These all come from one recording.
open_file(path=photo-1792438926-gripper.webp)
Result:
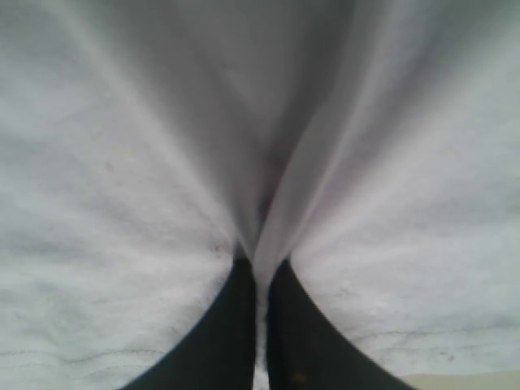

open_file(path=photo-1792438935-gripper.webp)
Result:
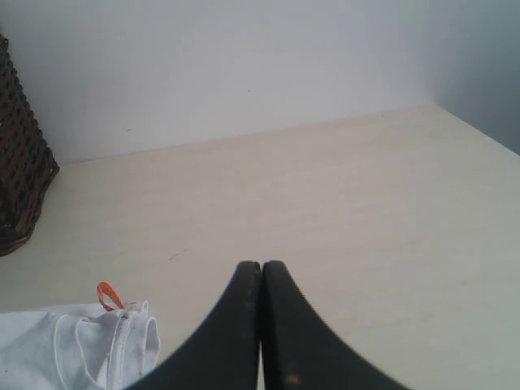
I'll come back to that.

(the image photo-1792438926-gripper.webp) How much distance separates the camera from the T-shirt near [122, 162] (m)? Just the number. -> 0.098
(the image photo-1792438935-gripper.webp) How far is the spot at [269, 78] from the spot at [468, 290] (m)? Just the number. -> 0.420
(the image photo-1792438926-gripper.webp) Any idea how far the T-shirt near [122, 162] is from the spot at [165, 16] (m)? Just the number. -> 0.037
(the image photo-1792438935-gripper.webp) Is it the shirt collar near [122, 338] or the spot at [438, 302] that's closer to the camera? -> shirt collar near [122, 338]
